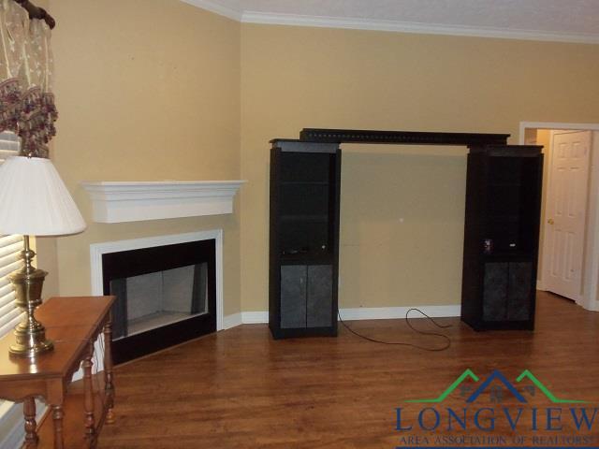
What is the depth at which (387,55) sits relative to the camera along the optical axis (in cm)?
455

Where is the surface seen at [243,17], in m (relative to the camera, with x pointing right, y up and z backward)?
(-0.52, 1.92, -4.25)

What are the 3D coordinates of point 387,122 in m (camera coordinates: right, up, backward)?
(0.88, 1.03, -4.61)

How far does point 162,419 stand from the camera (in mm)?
2822

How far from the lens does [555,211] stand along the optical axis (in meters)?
5.92

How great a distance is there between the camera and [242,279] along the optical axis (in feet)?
15.0

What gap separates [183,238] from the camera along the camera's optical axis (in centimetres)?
397

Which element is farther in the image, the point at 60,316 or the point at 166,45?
the point at 166,45

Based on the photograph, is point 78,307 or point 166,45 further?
point 166,45

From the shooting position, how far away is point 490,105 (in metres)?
4.73

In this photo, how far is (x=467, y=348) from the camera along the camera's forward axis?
406 cm

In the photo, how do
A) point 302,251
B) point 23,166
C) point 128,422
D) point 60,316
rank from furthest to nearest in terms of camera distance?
point 302,251 → point 128,422 → point 60,316 → point 23,166

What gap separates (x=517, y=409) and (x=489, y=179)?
2.29 meters

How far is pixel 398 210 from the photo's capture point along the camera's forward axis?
15.5ft

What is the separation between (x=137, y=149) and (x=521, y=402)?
333 centimetres

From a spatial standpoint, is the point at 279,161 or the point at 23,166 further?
the point at 279,161

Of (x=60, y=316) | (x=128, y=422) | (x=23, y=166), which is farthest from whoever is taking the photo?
(x=128, y=422)

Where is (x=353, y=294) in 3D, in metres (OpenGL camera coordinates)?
(0.56, -0.72, -4.76)

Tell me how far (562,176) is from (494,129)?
1.67 metres

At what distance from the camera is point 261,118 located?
4414mm

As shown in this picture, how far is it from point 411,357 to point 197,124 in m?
2.70

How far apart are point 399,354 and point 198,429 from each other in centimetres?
187

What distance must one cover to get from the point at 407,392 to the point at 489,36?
3585 mm
